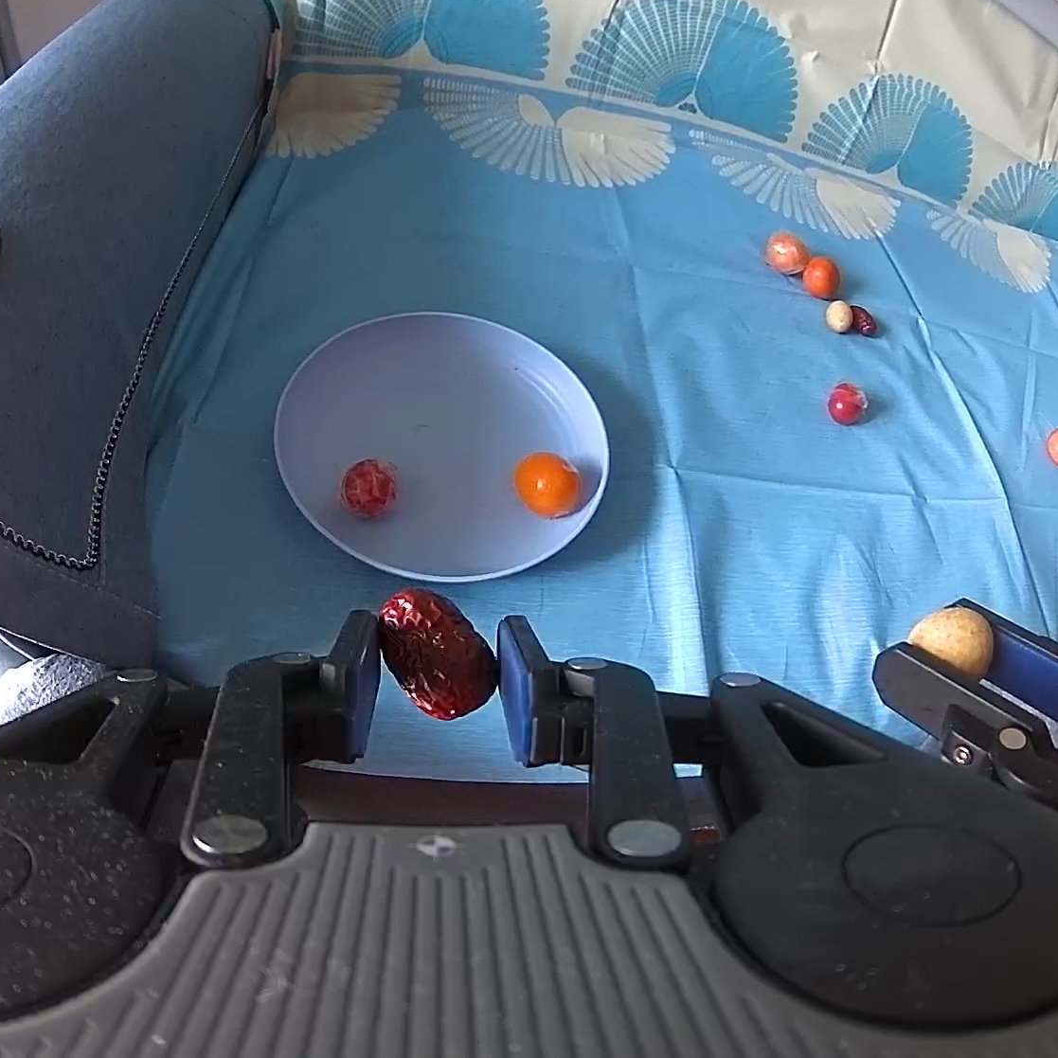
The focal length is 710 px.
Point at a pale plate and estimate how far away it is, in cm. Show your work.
Pixel: (444, 367)
Edge pixels: (274, 448), (609, 448)
Size in pixels = 609 - 274 = 335 px
True size ≈ 20.0 cm
Depth = focal length · true size / size in pixels = 710 · 20.0 / 335 = 42.4 cm
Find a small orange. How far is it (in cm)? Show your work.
Pixel: (546, 483)
Edge pixels: (533, 452), (565, 516)
Size in pixels = √((565 - 533)² + (516 - 452)²) = 72 px
True size ≈ 4.1 cm
Depth = focal length · true size / size in pixels = 710 · 4.1 / 72 = 40.4 cm
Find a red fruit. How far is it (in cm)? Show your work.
Pixel: (368, 488)
Edge pixels: (359, 516), (378, 460)
Size in pixels = √((378 - 359)² + (516 - 460)²) = 59 px
True size ≈ 3.2 cm
Depth = focal length · true size / size in pixels = 710 · 3.2 / 59 = 38.5 cm
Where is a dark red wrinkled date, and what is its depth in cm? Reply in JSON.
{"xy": [437, 654], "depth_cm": 13.3}
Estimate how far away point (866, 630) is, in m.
0.39
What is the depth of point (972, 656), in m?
0.13
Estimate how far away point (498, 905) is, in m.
0.05
